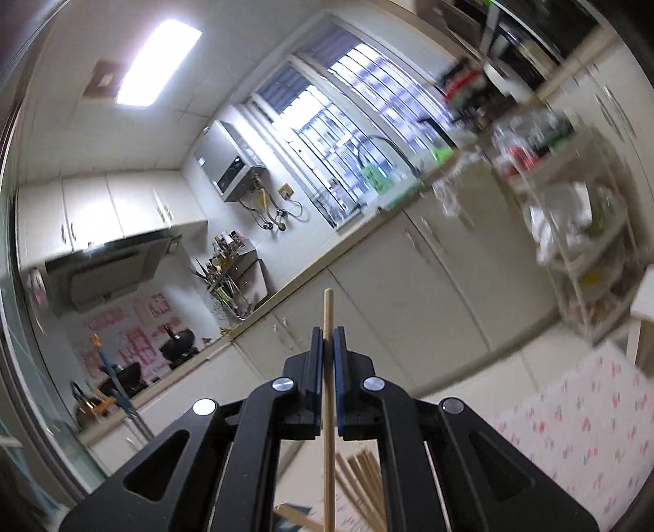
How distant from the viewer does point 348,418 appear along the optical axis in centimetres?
6.4

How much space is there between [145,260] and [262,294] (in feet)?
2.70

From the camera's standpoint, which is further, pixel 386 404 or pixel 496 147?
pixel 496 147

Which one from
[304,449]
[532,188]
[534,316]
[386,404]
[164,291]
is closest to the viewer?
[386,404]

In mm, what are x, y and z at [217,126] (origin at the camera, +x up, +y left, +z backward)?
(962, 721, -1313)

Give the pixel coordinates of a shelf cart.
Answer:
(580, 249)

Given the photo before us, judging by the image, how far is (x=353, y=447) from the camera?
0.82m

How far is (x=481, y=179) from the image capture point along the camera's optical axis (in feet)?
1.96

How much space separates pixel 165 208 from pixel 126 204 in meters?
0.30

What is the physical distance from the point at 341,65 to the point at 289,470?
89.74 inches

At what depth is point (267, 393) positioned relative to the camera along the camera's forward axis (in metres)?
0.07

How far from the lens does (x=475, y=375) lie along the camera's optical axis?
2.588ft

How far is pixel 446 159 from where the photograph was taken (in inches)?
25.81

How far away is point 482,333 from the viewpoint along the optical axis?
76.7cm

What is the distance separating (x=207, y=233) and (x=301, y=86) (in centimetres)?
125.7

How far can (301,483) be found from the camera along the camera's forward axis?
0.78 m

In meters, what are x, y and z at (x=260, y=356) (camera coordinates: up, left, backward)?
(-0.441, 0.367, -1.273)

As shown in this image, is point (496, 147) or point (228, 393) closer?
point (496, 147)
